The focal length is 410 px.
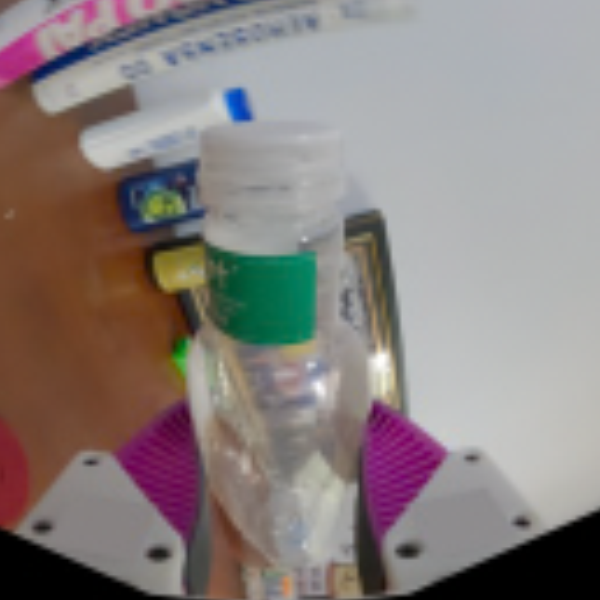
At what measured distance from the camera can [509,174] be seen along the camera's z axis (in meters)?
0.641

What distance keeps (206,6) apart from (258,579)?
2.830ft

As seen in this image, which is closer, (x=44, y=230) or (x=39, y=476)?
(x=39, y=476)

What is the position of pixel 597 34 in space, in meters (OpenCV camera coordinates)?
(0.613, -0.488, 0.498)

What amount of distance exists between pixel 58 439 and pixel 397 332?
572 mm

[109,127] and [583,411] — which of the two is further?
[583,411]

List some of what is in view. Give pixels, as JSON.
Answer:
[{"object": "clear water bottle", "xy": [276, 374]}]

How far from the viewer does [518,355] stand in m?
0.843

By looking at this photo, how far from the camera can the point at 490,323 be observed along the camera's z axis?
792 millimetres

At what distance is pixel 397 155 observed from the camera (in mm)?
624

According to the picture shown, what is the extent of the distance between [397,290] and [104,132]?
56.1 cm

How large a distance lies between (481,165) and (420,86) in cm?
17.7

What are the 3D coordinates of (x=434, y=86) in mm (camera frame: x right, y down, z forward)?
(225, -338, 567)

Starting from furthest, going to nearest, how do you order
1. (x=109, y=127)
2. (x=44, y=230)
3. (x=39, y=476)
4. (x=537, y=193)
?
1. (x=537, y=193)
2. (x=109, y=127)
3. (x=44, y=230)
4. (x=39, y=476)

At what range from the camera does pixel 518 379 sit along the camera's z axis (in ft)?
2.883

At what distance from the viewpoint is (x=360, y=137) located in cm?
60.7

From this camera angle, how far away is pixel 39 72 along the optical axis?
0.297 metres

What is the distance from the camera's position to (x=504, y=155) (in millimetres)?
624
